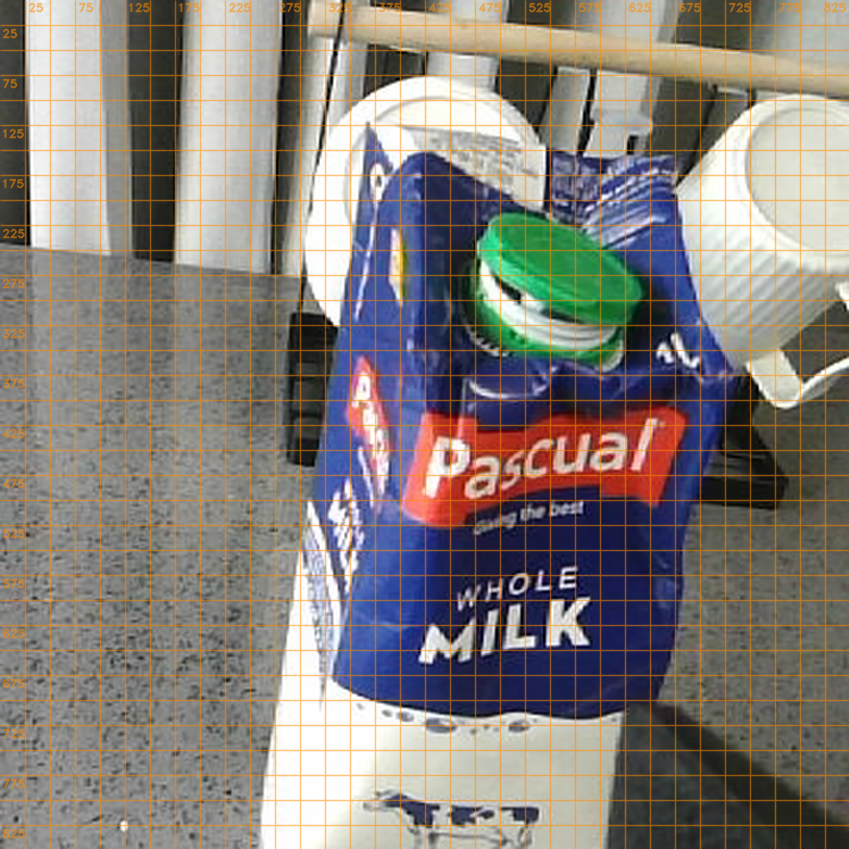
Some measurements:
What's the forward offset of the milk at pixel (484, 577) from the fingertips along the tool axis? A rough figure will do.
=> 9 cm ahead.
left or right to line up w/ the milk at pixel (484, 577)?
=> Looks like right.
